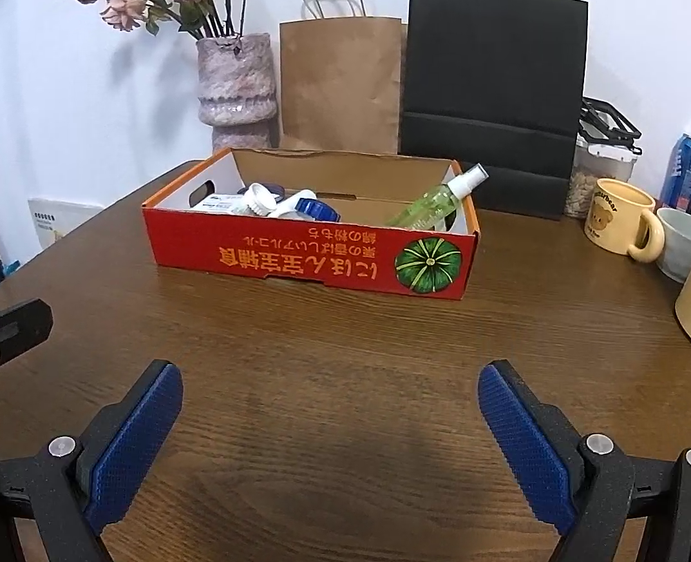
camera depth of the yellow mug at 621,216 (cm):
41.4
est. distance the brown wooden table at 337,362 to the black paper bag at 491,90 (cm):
40.5
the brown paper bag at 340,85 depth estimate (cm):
54.5
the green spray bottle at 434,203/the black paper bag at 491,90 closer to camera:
green spray bottle
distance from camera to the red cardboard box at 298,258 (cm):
35.7
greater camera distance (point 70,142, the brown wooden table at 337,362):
point 70,142
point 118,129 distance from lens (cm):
75.3
